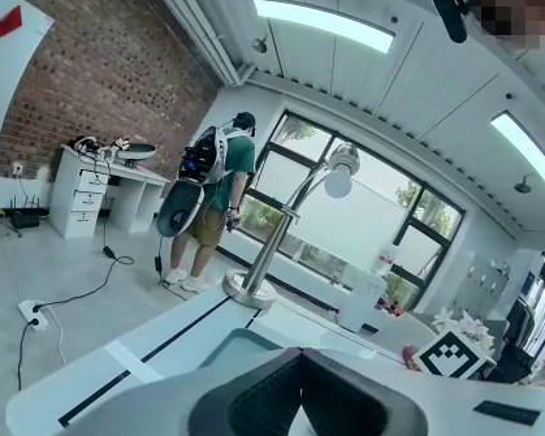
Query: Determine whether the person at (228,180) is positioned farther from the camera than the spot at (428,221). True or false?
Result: False.
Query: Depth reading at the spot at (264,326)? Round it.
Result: 0.4 m.
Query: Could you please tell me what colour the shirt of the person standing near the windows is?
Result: The shirt is green.
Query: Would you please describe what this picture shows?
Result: The picture shows a tilted view of a bright room with a brick wall, large windows, a metal lamp on a white table in front, and someone standing beyond it.
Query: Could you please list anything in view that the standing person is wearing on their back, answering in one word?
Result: Backpack
